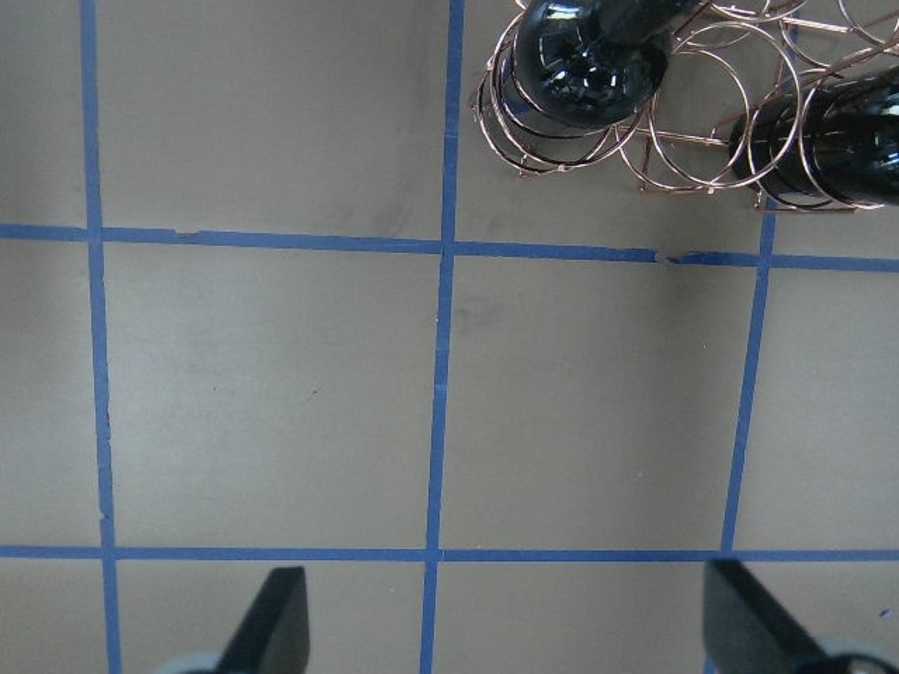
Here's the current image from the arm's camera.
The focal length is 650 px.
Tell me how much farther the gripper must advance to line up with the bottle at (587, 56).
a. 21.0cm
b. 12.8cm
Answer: b
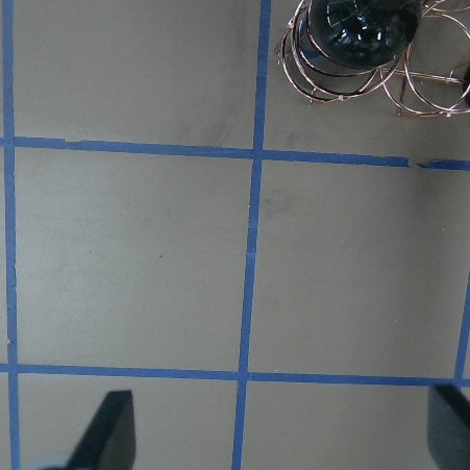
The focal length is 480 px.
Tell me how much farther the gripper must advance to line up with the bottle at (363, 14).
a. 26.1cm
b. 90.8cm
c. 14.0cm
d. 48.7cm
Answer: c
